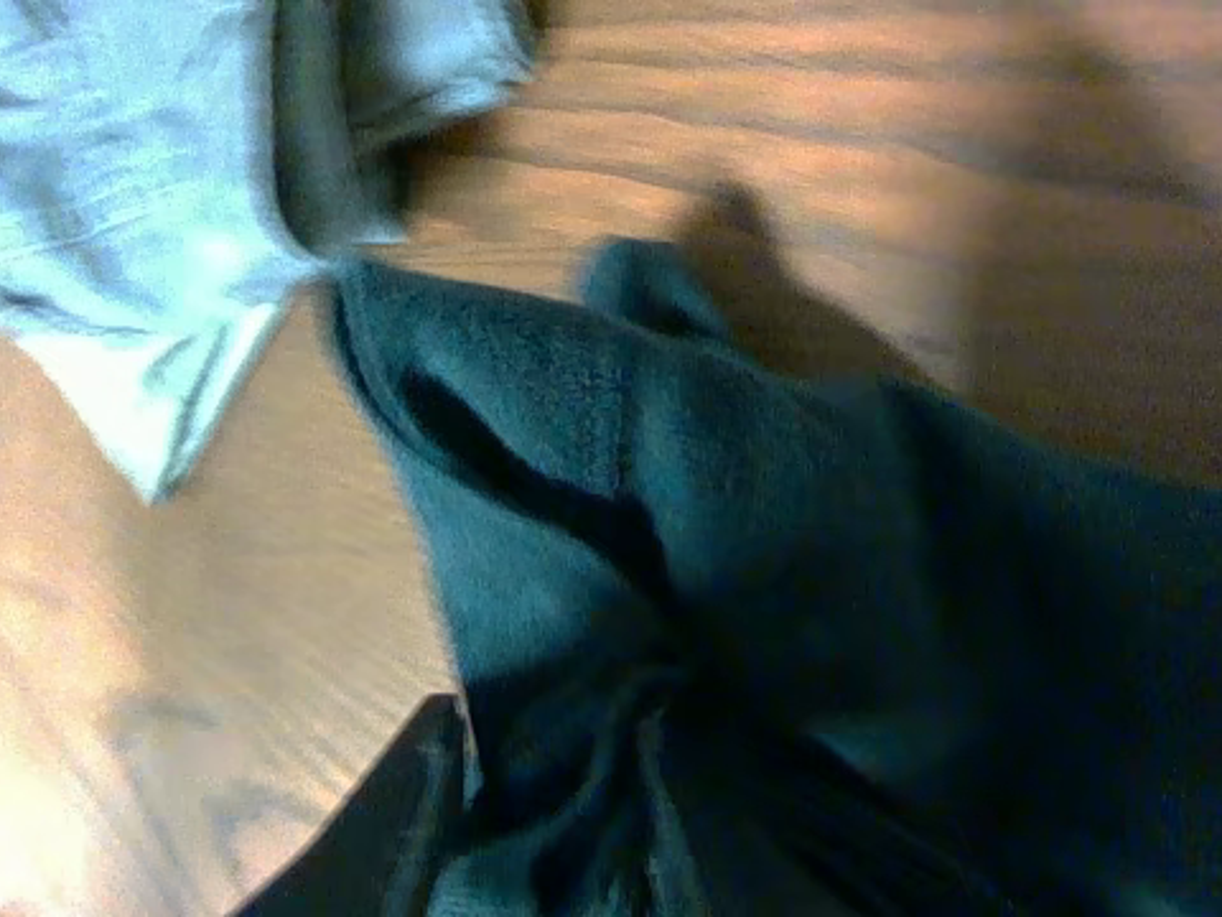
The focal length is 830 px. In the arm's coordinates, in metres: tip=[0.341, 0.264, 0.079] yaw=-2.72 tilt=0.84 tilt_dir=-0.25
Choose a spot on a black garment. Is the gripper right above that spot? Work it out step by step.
Black garment: at (897, 666)
Spot straight below the gripper: (540, 758)
Offset right in the image ~ 0.022 m
Offset up in the image ~ 0.005 m
Image right, in the arm's axes = (cos(yaw), sin(yaw)) = (cos(-2.72), sin(-2.72)) = (-0.912, -0.409)
Image up, in the arm's axes = (-sin(yaw), cos(yaw)) = (0.409, -0.912)
Move = offset right * image right + offset up * image up = 0.022 * (-0.912, -0.409) + 0.005 * (0.409, -0.912) = (-0.018, -0.014) m
Goal = tip + move = (0.341, 0.264) + (-0.018, -0.014) = (0.323, 0.250) m
Length of the move = sqrt((-0.018)**2 + (-0.014)**2) = 0.023 m
Lined up (within 0.02 m)? 0.023 >= 0.02, so no
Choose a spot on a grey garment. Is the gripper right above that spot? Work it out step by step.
Grey garment: at (100, 164)
Spot straight below the gripper: (540, 758)
Offset right in the image ~ -0.182 m
Offset up in the image ~ 0.123 m
Image right, in the arm's axes = (cos(yaw), sin(yaw)) = (cos(-2.72), sin(-2.72)) = (-0.912, -0.409)
Image up, in the arm's axes = (-sin(yaw), cos(yaw)) = (0.409, -0.912)
Move = offset right * image right + offset up * image up = -0.182 * (-0.912, -0.409) + 0.123 * (0.409, -0.912) = (0.216, -0.038) m
Goal = tip + move = (0.341, 0.264) + (0.216, -0.038) = (0.557, 0.226) m
Length of the move = sqrt(0.216**2 + (-0.038)**2) = 0.219 m
Lined up (within 0.02 m)? 0.219 >= 0.02, so no
